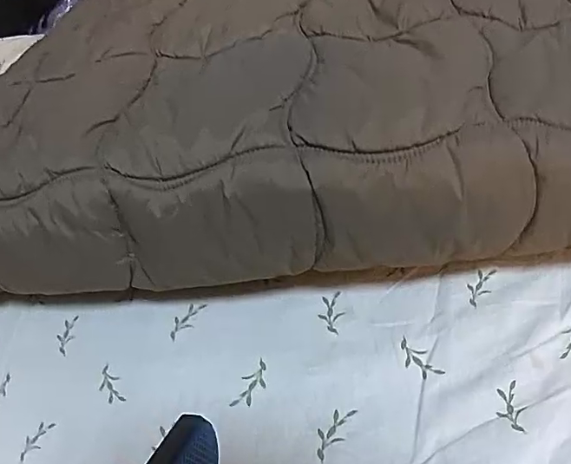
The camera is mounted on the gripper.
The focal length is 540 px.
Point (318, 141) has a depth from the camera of 23.7 centimetres.
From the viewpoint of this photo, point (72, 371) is 27.3 centimetres away.
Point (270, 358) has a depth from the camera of 25.5 centimetres.
